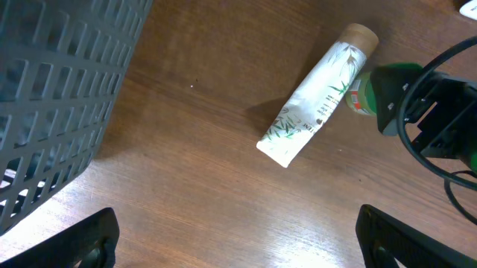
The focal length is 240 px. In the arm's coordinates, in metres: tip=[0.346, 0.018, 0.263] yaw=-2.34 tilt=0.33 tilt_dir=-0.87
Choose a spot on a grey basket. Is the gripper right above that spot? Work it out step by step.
Grey basket: at (68, 38)
Going straight down, the gripper lands at: (231, 134)
Offset right in the image ≈ -0.122 m
Offset up in the image ≈ 0.092 m
Image right, in the arm's axes = (cos(yaw), sin(yaw)) = (cos(-2.34), sin(-2.34)) = (-0.696, -0.718)
Image up, in the arm's axes = (-sin(yaw), cos(yaw)) = (0.718, -0.696)
Move = offset right × image right + offset up × image up = -0.122 × (-0.696, -0.718) + 0.092 × (0.718, -0.696) = (0.151, 0.024) m
Target = tip + move = (0.346, 0.018) + (0.151, 0.024) = (0.497, 0.042) m
Distance to move = √(0.151² + 0.024²) = 0.153 m
Lined up (within 0.02 m)? 0.153 ≥ 0.02, so no
